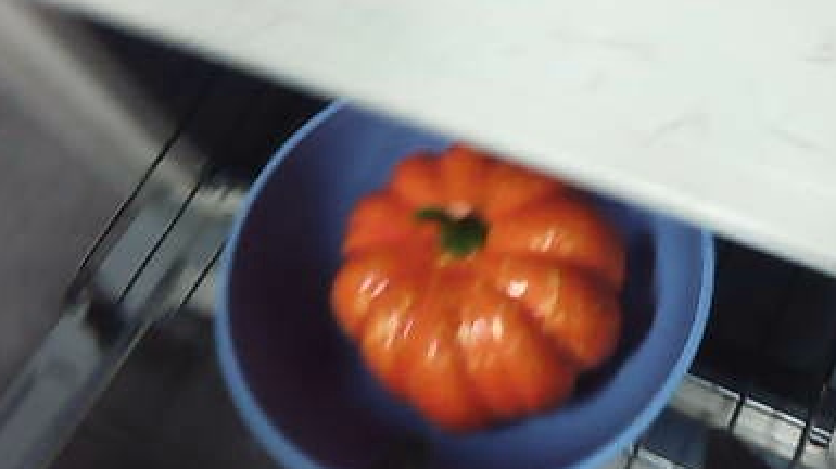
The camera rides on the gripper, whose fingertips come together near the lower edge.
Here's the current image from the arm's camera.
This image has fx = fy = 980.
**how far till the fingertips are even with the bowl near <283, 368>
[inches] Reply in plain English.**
Moving straight along its axis, the tool tip reaches the level of the bowl near <283, 368> after 5.2 in.

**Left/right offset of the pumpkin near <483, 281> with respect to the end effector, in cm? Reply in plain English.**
The lateral move that lines the hand up with the pumpkin near <483, 281> is 2.1 cm to the left.

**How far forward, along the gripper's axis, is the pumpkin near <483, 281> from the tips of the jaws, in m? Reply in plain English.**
The remaining forward travel before the fingers are even with the pumpkin near <483, 281> is 0.125 m.

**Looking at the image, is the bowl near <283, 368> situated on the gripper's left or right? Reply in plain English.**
Relative to the gripper, the bowl near <283, 368> is on the left.

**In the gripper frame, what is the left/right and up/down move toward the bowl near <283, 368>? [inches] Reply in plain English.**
The sideways and vertical offset from the gripper's axis to the bowl near <283, 368> is 3.0 in to the left and 2.3 in down.

